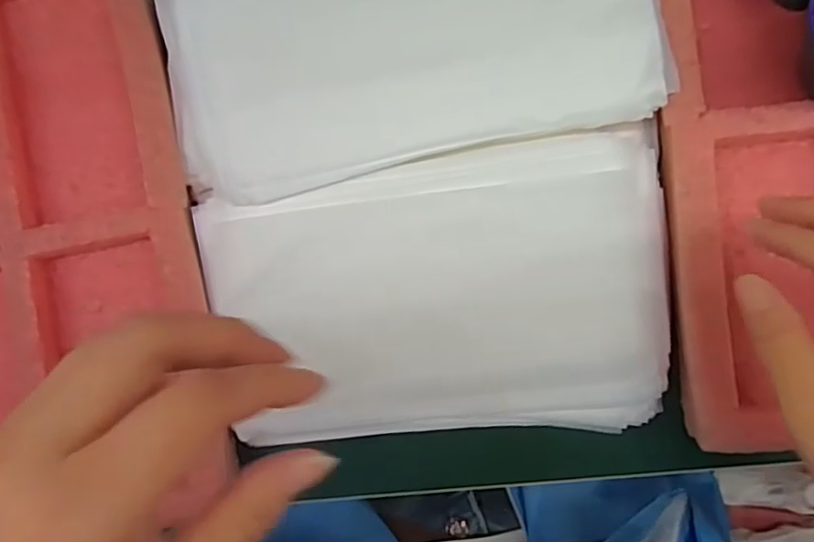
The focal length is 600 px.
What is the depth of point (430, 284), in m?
0.31
